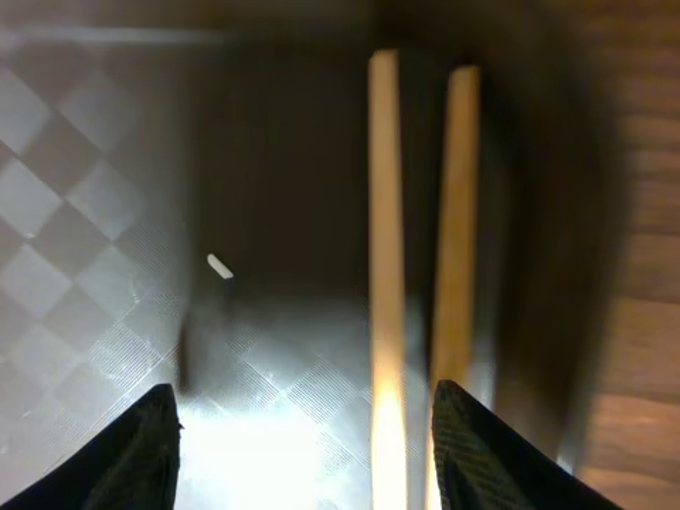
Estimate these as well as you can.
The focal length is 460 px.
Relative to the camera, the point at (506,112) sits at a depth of 9.6 cm.
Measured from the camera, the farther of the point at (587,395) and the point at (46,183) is the point at (587,395).
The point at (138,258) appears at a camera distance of 9.6 cm.
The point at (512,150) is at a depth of 9.8 cm.
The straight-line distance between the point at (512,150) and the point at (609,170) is 2.2 cm.
